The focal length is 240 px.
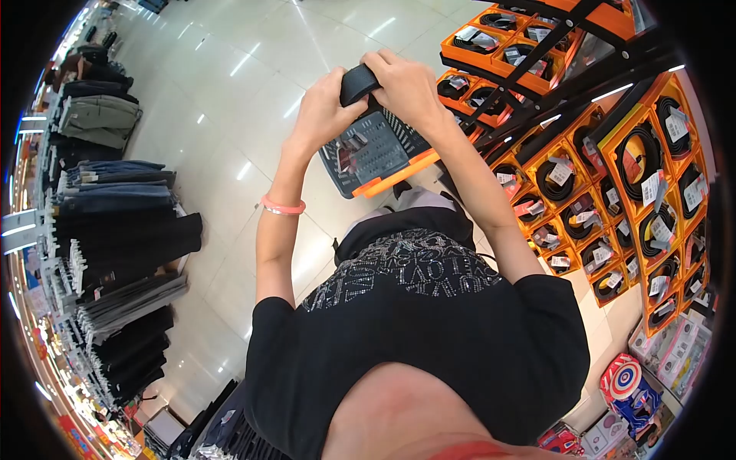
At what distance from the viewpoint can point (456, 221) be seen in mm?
461

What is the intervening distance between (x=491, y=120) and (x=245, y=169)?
1405 mm

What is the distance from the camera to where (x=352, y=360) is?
18.2 centimetres

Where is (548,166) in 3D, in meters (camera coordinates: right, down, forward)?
(0.465, -0.169, 0.441)

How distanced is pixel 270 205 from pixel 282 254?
8.3 cm

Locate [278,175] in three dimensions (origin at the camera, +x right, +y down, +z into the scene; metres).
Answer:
(-0.118, -0.082, 0.307)

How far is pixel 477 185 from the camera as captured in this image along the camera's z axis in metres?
0.29

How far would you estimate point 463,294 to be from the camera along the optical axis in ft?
0.69

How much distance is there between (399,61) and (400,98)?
0.05 meters

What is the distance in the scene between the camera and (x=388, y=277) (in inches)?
10.27

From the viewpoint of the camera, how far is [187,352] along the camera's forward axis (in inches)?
67.20

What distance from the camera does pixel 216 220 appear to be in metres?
1.43

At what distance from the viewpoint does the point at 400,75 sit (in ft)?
0.73

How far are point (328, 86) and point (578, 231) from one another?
700mm

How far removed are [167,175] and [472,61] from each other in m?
1.92

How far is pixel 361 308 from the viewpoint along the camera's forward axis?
9.02 inches

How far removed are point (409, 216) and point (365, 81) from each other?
0.911ft

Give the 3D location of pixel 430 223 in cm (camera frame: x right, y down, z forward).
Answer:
(12.6, -1.9, 43.8)
